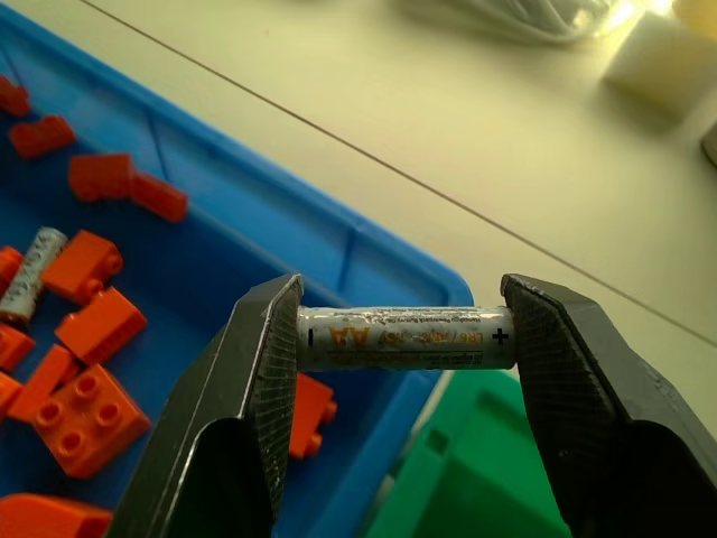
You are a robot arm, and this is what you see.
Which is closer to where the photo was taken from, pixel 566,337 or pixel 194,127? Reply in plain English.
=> Pixel 566,337 is the nearer one.
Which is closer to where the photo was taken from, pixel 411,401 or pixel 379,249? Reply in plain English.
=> Pixel 411,401 is the nearer one.
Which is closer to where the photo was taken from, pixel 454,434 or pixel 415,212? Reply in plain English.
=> Pixel 454,434 is the nearer one.
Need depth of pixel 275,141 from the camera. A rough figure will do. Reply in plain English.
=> It's roughly 28 centimetres from the lens.
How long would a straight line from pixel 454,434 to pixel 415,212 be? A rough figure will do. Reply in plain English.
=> Estimated: 16 centimetres.
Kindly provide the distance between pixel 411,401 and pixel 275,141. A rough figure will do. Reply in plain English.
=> I get 20 centimetres.
